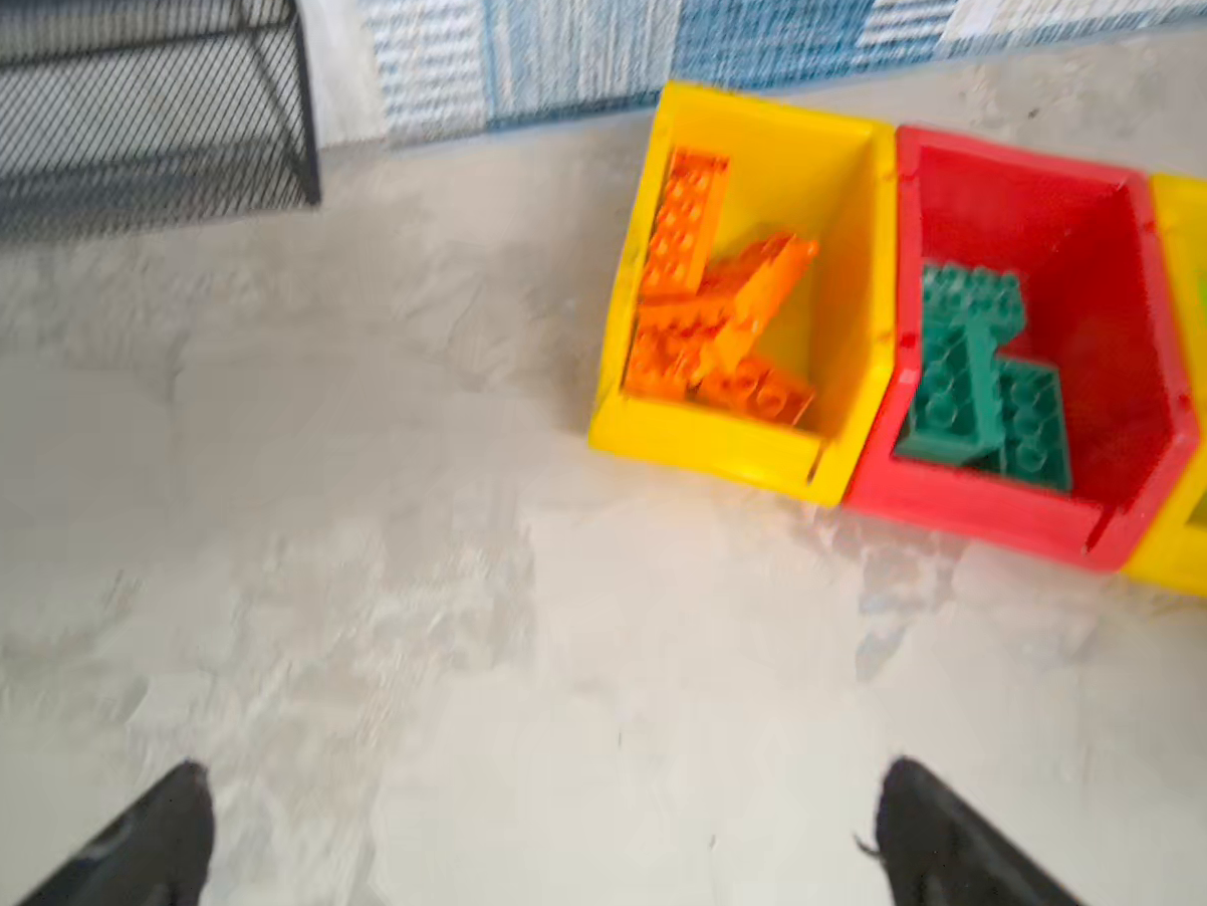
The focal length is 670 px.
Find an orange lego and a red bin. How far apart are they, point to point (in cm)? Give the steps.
Orange lego: at (759, 393), depth ≈ 33.7 cm
Red bin: at (1040, 217), depth ≈ 35.3 cm
Gap in the image plane ≈ 17.6 cm
Depth gap = 35.3 − 33.7 = 1.6 cm
Straight-line distance = √(gap in the image plane² + depth gap²) = √(17.6² + 1.6²) = 17.7 cm
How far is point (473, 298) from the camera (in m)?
0.389
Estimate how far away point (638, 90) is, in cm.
47.2
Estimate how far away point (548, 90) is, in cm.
45.5
